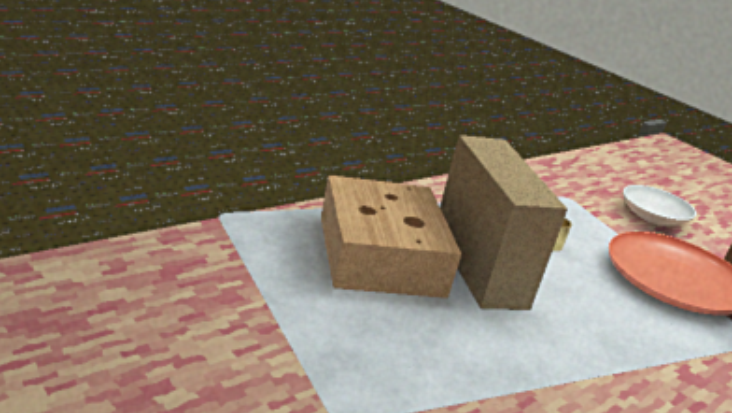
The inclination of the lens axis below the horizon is 26°.
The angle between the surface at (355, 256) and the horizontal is 90°.
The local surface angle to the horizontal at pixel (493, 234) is 89°.
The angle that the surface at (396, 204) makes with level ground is 3°.
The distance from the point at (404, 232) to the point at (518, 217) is 0.132m.
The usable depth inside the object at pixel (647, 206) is 0.026m.
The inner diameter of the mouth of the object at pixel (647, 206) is 0.110m.
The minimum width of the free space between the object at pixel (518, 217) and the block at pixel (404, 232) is 0.019m.
